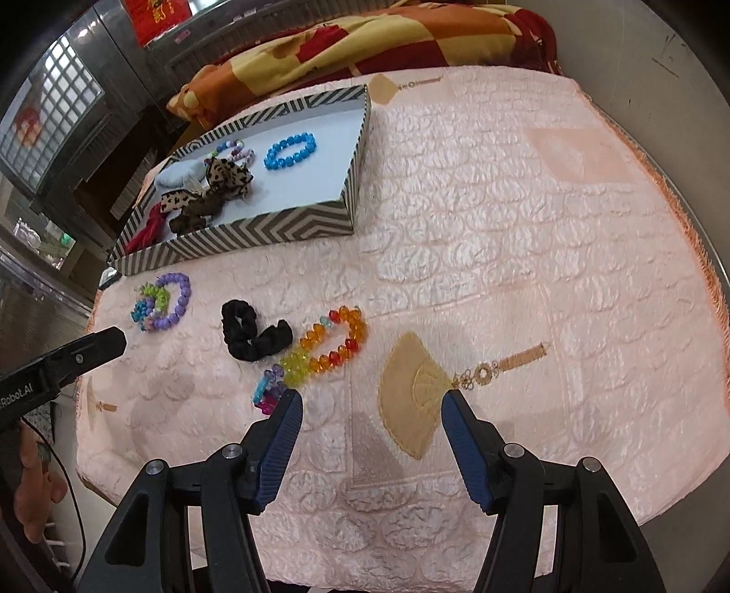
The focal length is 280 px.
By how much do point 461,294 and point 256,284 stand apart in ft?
0.492

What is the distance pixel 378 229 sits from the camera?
7.86 inches

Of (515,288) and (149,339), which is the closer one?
(515,288)

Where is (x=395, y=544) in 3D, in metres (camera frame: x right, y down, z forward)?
(0.016, 0.124, 0.121)

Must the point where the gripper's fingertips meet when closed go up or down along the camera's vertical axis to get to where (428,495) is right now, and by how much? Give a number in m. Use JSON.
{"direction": "down", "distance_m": 0.057}

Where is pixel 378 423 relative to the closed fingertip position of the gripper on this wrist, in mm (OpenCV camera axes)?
(5, 20, 22)

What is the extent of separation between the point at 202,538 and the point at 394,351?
203 mm

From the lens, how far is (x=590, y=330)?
141mm

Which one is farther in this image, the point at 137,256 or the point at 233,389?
the point at 137,256

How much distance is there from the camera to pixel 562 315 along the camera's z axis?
0.149 m

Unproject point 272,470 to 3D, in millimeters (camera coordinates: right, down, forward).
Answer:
(-30, 47, 77)

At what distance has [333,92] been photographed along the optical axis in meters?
0.257

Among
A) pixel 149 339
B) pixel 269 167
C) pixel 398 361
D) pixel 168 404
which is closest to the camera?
pixel 398 361

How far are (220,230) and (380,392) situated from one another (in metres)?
0.171

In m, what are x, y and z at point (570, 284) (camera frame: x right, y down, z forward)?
(0.138, -0.026, 0.155)

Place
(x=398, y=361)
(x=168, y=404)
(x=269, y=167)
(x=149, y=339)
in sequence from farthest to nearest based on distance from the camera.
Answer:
1. (x=269, y=167)
2. (x=149, y=339)
3. (x=168, y=404)
4. (x=398, y=361)

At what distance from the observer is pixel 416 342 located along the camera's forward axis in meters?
0.164

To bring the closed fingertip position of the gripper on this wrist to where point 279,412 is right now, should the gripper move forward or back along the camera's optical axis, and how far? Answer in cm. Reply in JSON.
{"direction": "back", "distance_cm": 3.0}

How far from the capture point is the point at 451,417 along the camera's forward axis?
4.06 inches

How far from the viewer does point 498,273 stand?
16.9cm

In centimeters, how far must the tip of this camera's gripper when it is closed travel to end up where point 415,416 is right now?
3.5

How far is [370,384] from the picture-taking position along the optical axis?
0.526 ft

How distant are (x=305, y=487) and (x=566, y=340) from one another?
182 millimetres

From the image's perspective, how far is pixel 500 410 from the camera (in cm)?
13.8

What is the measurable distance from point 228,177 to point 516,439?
320 millimetres

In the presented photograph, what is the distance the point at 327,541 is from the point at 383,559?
1.36 inches

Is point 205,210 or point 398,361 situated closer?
point 398,361
